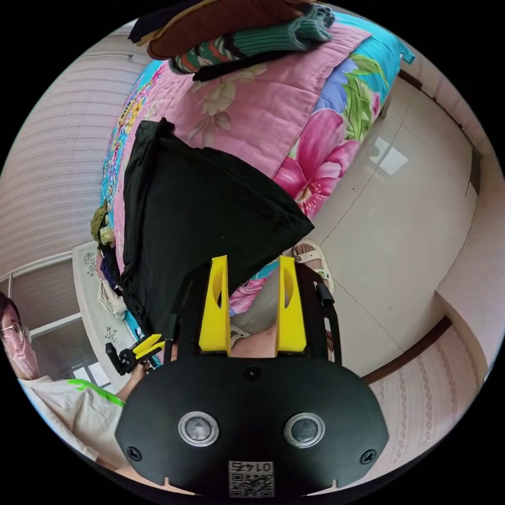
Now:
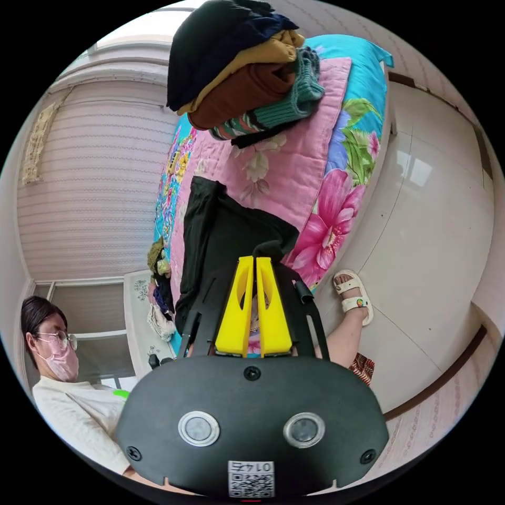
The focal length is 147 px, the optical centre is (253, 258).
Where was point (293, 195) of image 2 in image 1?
[264, 129]
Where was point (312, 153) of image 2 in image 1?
[301, 83]
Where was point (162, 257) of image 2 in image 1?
[105, 224]
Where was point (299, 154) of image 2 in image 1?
[281, 83]
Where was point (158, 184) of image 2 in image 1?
[107, 140]
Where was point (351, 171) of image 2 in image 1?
[347, 119]
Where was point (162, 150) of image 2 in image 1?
[119, 102]
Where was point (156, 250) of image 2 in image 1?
[99, 216]
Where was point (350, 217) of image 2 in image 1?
[336, 175]
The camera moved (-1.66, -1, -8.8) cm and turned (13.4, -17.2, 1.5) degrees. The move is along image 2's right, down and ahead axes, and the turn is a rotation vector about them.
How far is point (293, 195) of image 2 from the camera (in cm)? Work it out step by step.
Match in image 1: (264, 129)
Lens distortion: too large to triangulate
Estimated depth ≈ 26.2 cm
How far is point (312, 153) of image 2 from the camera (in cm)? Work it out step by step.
Match in image 1: (301, 83)
Lens distortion: too large to triangulate
Estimated depth ≈ 21.5 cm
